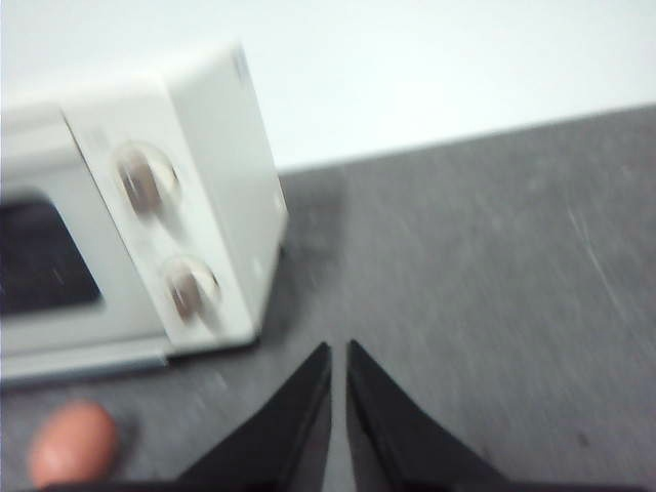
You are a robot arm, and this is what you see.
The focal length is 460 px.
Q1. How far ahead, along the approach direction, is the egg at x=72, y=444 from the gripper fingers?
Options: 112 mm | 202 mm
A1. 112 mm

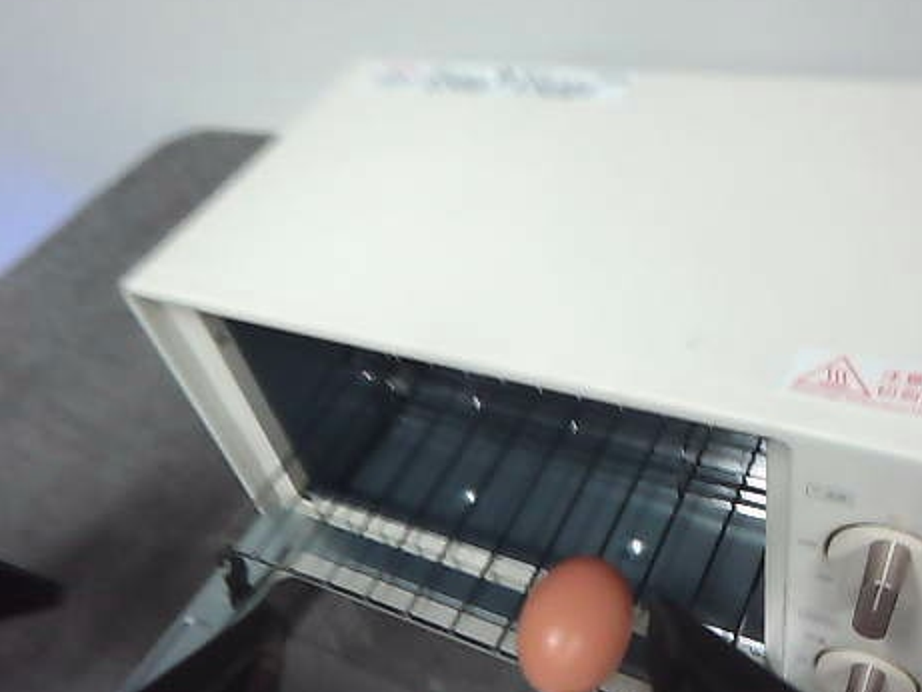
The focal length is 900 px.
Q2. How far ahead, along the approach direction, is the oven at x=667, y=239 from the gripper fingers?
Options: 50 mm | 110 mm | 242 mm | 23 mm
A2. 242 mm

